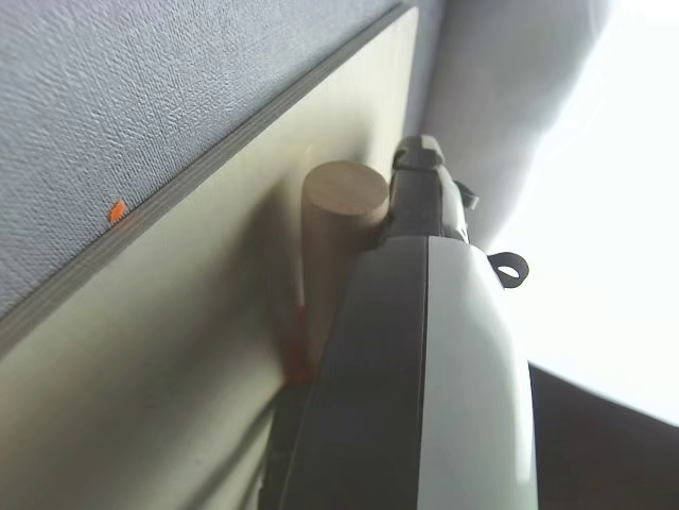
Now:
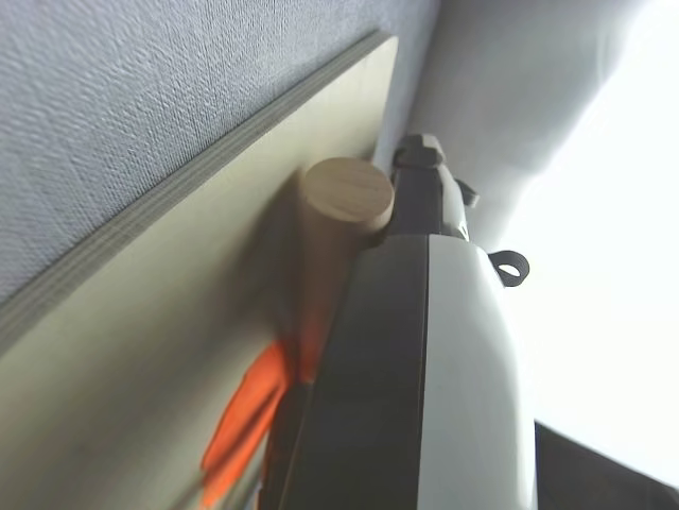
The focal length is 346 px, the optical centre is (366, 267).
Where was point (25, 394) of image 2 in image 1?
[220, 207]
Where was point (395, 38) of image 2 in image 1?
[415, 9]
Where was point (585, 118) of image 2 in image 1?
[586, 69]
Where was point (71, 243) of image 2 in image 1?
[238, 122]
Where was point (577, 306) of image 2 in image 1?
[600, 256]
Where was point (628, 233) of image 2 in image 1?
[640, 175]
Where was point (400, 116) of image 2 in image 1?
[421, 85]
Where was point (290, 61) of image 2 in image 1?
[347, 20]
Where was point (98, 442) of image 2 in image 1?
[241, 276]
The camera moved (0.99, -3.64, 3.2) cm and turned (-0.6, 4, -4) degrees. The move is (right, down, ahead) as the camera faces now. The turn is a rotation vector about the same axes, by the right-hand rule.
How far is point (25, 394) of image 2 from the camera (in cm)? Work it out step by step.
In image 1: (220, 207)
Lens distortion: too large to triangulate
Estimated depth ≈ 4.8 cm
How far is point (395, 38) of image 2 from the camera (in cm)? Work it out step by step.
In image 1: (415, 9)
Lens distortion: too large to triangulate
Estimated depth ≈ 12.7 cm
